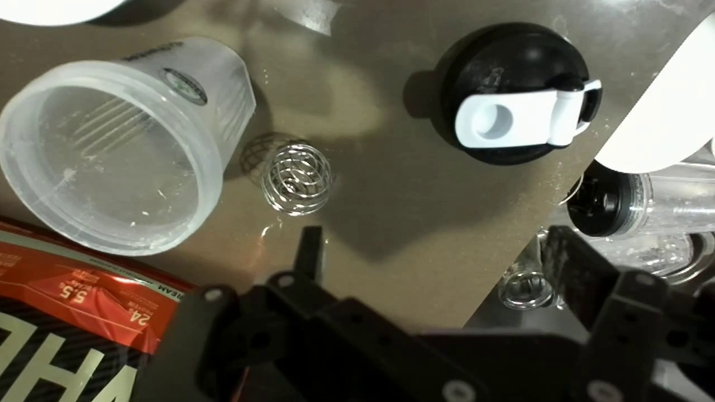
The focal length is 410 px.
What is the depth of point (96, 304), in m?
0.32
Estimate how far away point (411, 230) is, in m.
0.36
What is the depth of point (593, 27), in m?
0.27
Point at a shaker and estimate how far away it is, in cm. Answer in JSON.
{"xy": [220, 89], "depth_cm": 22.7}
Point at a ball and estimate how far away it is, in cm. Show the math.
Position in the image: (296, 179)
Edges: (264, 169), (329, 188)
Apparent span = √((329 - 264)² + (188 - 169)²) = 68 px
Actual span ≈ 5.5 cm
Distance from the camera = focal length × actual span / apparent span = 410 × 5.5 / 68 = 33.2 cm
